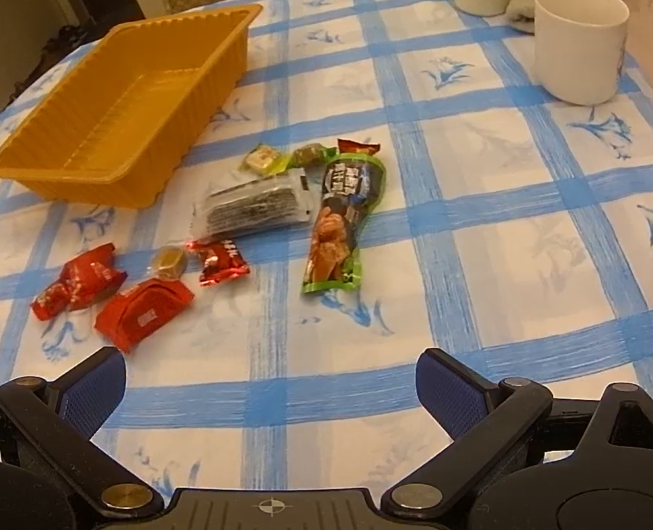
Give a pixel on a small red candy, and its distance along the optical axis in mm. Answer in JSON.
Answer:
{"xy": [220, 260], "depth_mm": 324}

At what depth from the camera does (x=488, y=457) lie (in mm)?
69

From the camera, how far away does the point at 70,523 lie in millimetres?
48

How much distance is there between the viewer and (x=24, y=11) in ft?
7.436

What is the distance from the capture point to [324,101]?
439 mm

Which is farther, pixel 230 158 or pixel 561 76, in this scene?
pixel 230 158

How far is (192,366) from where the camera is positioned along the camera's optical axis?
30.0 centimetres

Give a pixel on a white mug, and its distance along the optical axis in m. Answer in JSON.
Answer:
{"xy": [579, 42], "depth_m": 0.316}

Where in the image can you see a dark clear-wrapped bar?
[256,201]

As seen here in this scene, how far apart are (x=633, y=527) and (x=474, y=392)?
0.177ft

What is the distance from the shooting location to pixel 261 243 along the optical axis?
0.350m

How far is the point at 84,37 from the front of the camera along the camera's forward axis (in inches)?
104.35

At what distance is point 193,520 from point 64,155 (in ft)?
1.703

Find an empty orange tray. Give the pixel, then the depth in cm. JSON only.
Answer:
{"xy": [134, 108], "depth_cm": 51.0}

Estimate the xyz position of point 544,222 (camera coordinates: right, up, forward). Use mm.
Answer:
(147, 26, 310)

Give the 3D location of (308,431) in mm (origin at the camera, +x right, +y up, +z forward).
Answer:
(-9, -92, 262)

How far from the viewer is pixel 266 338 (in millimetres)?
303

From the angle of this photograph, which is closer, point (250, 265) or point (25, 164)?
point (250, 265)

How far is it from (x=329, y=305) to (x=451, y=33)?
343 mm

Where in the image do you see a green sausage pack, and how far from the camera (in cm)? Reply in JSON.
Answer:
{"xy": [338, 228], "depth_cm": 31.1}

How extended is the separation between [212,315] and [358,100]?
237 mm

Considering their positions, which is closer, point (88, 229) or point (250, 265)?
point (250, 265)
